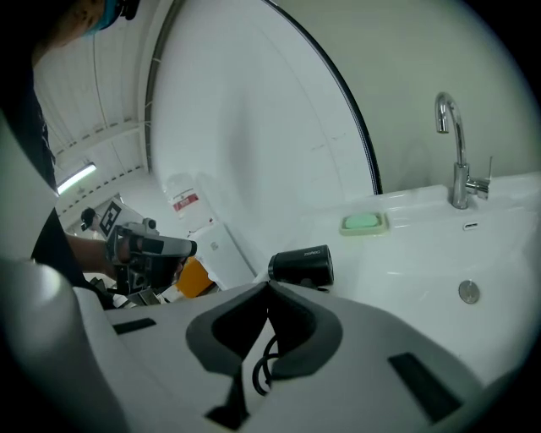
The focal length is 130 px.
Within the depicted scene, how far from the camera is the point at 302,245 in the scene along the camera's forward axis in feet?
1.20

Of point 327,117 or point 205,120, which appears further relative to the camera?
point 205,120

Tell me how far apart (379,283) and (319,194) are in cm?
32.7

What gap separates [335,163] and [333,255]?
27.2cm

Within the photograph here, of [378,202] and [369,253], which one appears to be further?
[378,202]

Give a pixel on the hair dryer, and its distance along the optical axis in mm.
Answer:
[302, 266], 206 mm

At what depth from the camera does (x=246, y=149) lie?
1.740 feet

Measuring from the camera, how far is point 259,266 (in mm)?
1036

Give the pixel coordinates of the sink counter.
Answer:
(406, 254)

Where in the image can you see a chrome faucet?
(459, 164)

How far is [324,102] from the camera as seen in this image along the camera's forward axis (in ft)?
0.91

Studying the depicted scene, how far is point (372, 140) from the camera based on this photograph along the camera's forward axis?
0.34 m

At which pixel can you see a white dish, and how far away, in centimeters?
[364, 232], 28.3 centimeters

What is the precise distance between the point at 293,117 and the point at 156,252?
488mm

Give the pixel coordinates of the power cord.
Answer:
[265,366]

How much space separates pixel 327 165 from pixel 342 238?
0.758ft

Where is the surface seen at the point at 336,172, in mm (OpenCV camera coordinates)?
(207, -138, 365)

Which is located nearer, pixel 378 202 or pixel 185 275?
pixel 378 202

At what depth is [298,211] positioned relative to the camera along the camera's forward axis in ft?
1.73

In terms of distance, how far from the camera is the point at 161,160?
1480 millimetres

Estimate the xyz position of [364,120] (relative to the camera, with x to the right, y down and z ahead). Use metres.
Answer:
(0.328, -0.335, 0.325)

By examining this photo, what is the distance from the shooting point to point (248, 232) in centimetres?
85.2
